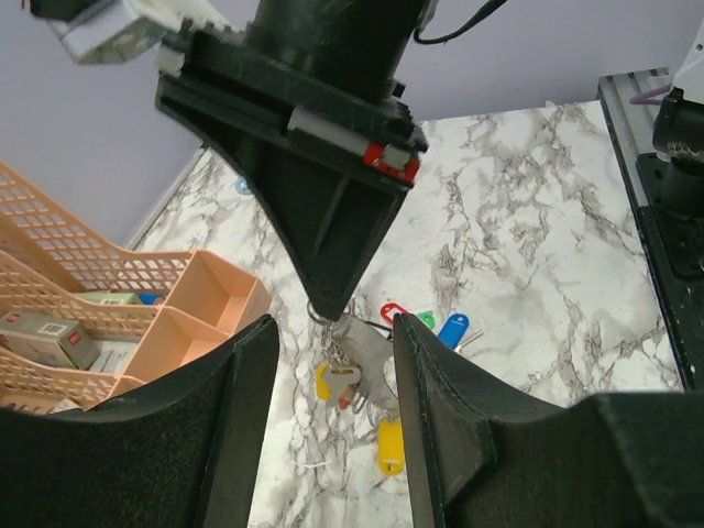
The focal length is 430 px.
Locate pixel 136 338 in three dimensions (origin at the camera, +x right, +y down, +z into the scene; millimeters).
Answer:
(-263, 82, 515)

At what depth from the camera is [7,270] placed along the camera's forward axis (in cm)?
45.9

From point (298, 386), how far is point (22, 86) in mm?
538

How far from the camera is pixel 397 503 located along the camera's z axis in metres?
0.349

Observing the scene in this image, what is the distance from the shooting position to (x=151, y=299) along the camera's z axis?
21.78 inches

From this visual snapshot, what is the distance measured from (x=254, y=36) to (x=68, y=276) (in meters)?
0.590

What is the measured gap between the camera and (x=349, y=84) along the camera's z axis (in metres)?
0.149

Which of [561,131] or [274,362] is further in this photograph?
[561,131]

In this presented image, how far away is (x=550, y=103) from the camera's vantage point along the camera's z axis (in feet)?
2.307

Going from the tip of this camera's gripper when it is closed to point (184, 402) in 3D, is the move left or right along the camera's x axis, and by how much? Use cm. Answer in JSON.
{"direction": "left", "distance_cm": 2.2}

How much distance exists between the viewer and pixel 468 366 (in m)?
0.095

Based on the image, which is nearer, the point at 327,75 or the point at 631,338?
the point at 327,75

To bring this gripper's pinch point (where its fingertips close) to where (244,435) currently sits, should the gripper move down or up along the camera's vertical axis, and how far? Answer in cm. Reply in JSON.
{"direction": "down", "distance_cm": 2.1}

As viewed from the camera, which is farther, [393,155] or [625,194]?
[625,194]

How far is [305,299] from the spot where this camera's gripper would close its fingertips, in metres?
0.379

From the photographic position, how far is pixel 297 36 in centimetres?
14.1

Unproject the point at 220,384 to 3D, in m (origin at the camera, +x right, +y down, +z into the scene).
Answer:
(-0.027, 0.023, 0.087)

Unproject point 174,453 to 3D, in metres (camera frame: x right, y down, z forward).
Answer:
(-0.027, 0.027, 0.063)

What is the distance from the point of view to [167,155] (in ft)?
2.656

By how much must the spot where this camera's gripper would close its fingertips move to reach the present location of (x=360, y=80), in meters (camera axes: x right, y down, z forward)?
(0.009, -0.085, 0.002)

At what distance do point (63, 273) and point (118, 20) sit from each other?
0.546 m

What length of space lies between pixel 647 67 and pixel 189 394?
80.5 cm

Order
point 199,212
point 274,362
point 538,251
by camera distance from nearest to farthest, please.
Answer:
point 274,362 < point 538,251 < point 199,212

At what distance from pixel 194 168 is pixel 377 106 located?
761 millimetres

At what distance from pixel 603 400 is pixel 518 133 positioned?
2.231 ft

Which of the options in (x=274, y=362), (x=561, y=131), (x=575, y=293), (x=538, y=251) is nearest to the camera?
(x=274, y=362)

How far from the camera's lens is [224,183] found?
0.759 metres
